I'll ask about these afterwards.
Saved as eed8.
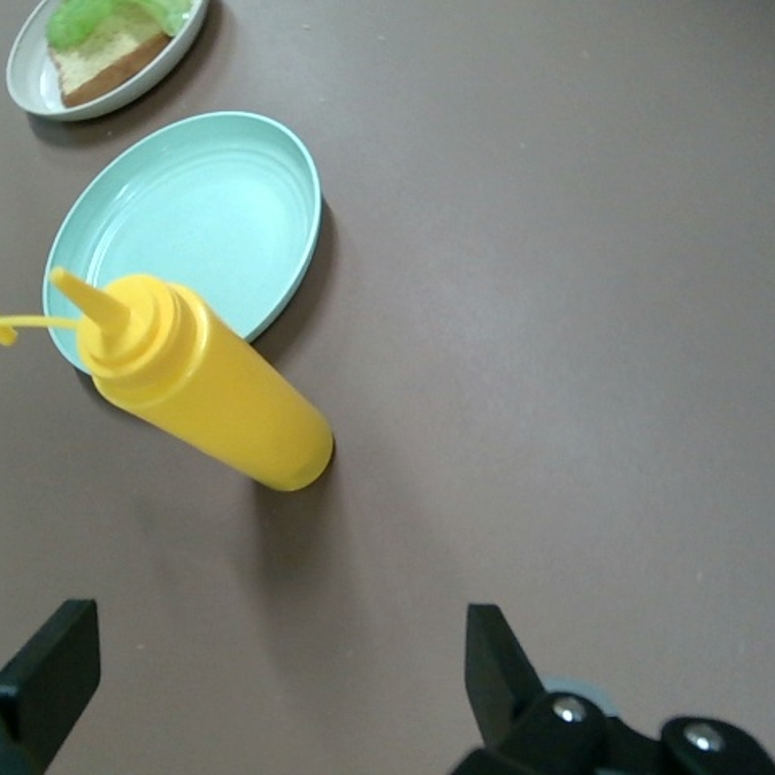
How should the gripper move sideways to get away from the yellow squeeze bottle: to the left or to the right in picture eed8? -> right
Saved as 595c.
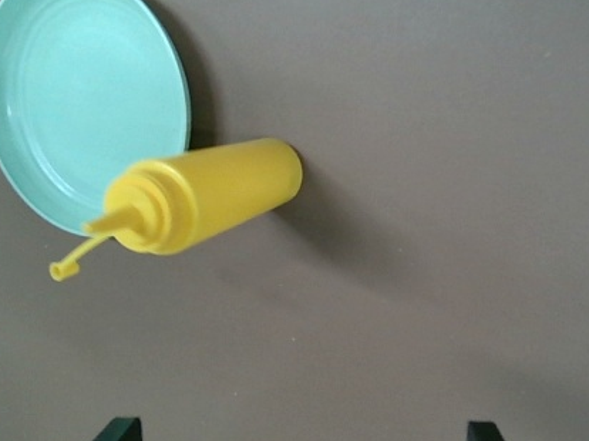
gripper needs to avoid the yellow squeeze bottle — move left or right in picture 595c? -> right
